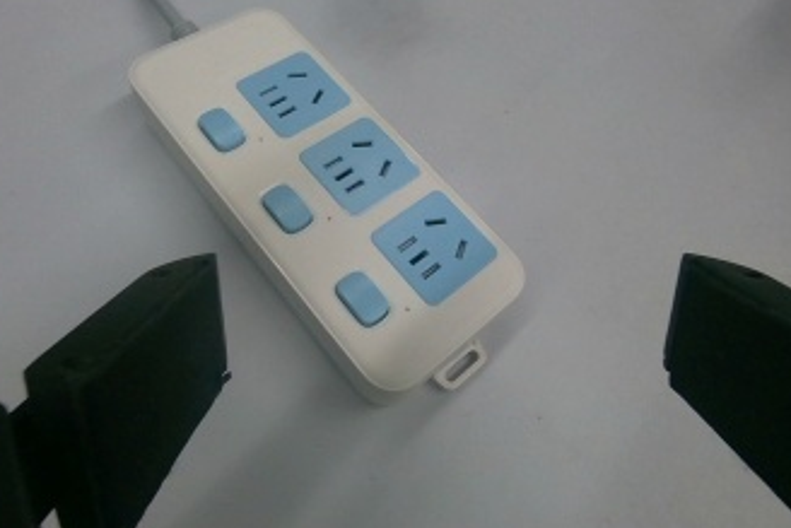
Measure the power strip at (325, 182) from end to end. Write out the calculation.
Physical span ≈ 17.6 cm
Endpoints: (204, 29), (473, 369)
Span in pixels = √((473 − 204)² + (369 − 29)²) = 434 px
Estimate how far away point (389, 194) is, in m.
0.195
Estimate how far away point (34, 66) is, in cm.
23.2
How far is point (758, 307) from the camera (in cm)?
7.4
